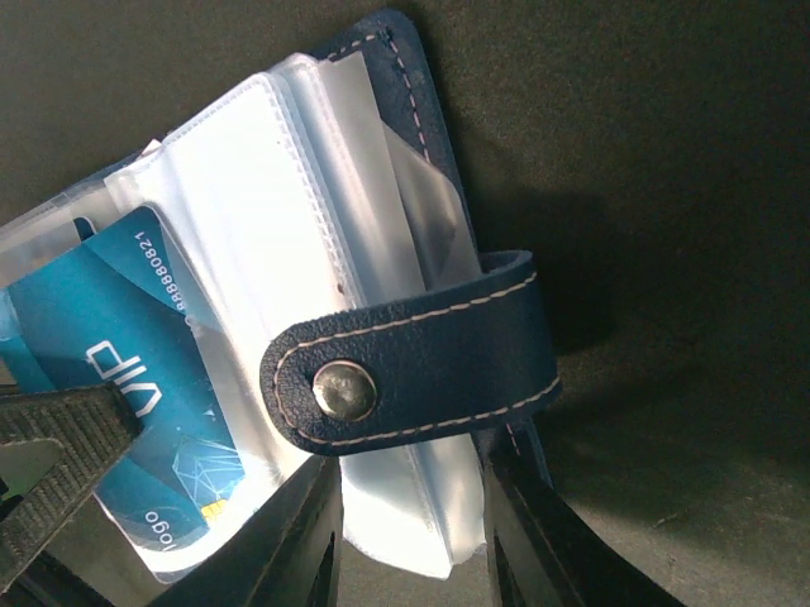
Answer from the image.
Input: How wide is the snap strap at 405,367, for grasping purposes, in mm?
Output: Roughly 21 mm.
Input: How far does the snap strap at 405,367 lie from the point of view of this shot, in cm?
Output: 6.9 cm, roughly.
